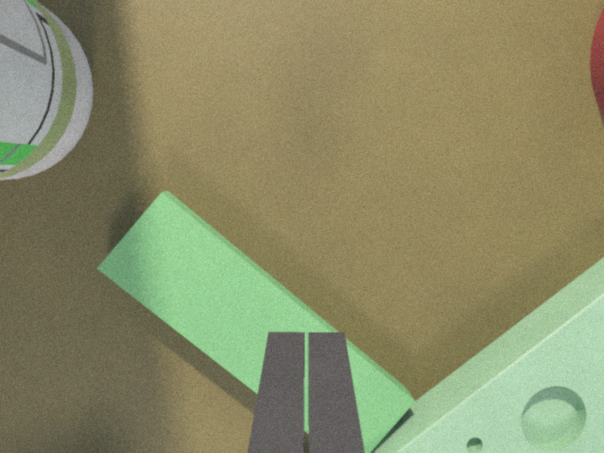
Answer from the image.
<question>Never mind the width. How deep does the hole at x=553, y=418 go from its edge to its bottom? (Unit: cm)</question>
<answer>0.5</answer>
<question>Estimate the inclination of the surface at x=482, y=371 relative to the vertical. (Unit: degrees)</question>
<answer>0</answer>
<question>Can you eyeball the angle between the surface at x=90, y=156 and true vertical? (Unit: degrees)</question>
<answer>90</answer>
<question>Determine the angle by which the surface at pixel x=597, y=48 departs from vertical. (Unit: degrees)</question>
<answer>0</answer>
